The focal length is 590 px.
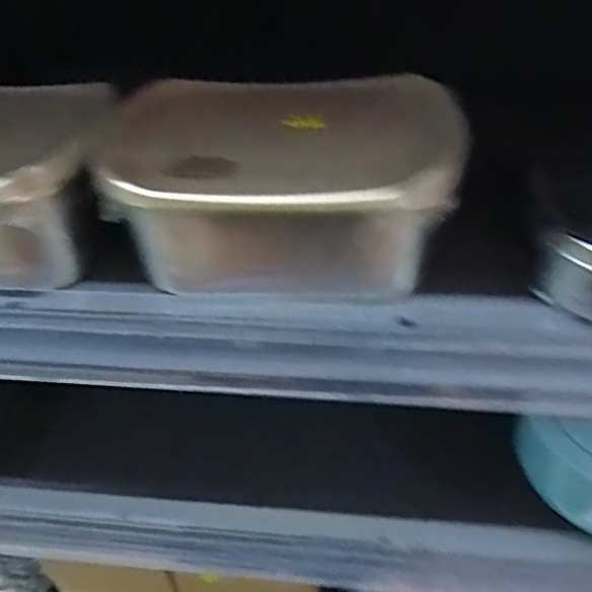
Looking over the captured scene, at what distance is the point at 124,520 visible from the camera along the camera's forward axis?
490 mm

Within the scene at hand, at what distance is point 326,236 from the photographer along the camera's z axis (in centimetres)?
31.2

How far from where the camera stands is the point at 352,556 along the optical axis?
0.472 metres

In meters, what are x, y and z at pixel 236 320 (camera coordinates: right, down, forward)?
(-0.032, 0.014, 0.323)

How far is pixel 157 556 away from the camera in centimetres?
48.8

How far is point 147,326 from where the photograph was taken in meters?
0.326

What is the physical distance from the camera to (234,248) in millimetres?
312

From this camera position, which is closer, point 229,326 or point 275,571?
point 229,326

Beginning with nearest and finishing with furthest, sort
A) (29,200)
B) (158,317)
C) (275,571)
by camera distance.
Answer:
1. (29,200)
2. (158,317)
3. (275,571)

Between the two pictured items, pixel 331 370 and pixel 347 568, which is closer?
pixel 331 370

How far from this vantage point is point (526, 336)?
0.996 feet

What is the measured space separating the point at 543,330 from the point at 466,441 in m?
0.299

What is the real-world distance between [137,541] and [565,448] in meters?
0.342

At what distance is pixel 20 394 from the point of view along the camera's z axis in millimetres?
531

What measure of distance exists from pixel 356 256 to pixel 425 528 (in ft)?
0.886

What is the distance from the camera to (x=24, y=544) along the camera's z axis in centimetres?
49.5

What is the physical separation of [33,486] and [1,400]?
80mm

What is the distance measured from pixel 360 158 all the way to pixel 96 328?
0.173 meters

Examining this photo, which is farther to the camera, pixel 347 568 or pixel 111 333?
pixel 347 568

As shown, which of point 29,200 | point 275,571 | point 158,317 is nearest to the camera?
point 29,200

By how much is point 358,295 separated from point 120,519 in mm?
311

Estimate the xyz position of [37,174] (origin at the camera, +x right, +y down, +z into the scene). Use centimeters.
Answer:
(-12.7, -6.0, 29.0)

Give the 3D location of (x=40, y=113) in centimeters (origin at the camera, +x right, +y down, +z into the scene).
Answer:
(-15.8, -11.3, 36.5)
